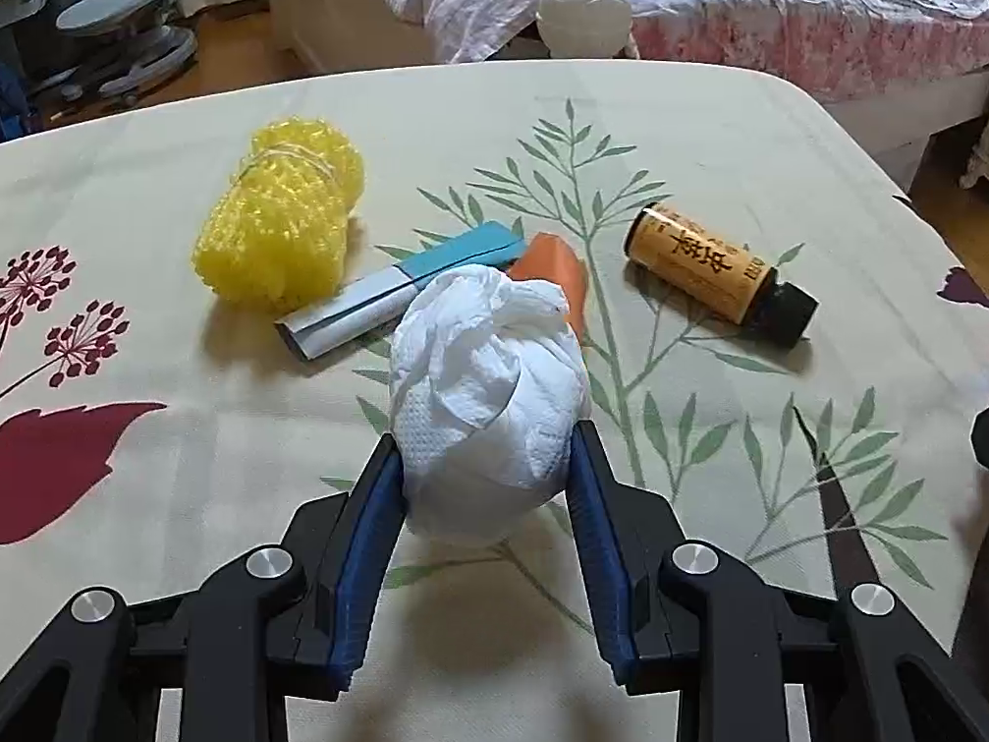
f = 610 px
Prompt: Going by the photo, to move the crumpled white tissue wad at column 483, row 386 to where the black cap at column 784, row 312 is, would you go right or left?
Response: right

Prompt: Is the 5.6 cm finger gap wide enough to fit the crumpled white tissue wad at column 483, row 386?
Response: yes

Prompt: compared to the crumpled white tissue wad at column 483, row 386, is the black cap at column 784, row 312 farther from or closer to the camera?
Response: farther

